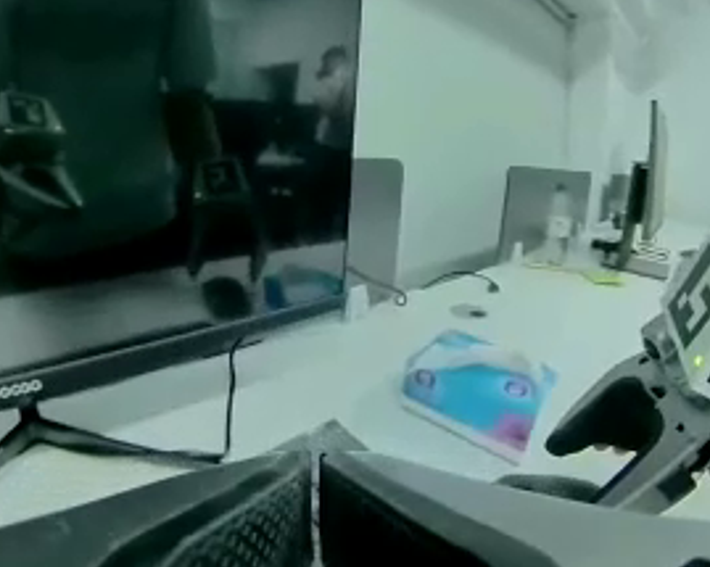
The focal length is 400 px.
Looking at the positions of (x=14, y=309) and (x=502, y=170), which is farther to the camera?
(x=502, y=170)

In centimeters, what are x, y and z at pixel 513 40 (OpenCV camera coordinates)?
(60.6, -88.3, 130.0)

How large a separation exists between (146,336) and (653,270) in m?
1.26

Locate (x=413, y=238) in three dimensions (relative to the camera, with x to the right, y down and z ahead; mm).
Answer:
(167, -127, 1134)

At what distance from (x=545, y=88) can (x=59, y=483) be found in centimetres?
196.4

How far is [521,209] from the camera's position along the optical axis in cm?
95.1

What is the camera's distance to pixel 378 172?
0.58 m

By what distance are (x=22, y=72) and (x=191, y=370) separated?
0.36 metres

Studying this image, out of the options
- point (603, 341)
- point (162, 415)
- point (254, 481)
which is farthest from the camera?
point (603, 341)

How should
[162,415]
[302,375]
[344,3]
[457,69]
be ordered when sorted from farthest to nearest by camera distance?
[457,69]
[302,375]
[162,415]
[344,3]

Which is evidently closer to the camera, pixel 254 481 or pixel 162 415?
pixel 254 481

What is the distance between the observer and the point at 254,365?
0.48 meters

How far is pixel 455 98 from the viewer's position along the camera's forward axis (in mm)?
1123

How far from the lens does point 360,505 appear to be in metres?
0.10

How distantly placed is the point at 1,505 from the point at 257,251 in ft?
0.97

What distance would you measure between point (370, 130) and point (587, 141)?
1.42 meters

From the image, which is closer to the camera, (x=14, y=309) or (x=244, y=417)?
(x=14, y=309)

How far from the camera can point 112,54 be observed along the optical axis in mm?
194

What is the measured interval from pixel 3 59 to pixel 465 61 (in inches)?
49.06

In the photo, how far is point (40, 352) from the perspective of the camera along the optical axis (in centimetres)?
21.7

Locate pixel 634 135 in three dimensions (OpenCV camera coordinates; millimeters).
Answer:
(1727, -868, 2131)

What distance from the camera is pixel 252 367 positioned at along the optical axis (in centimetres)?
47.1

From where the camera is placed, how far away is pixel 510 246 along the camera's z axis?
98.1 cm
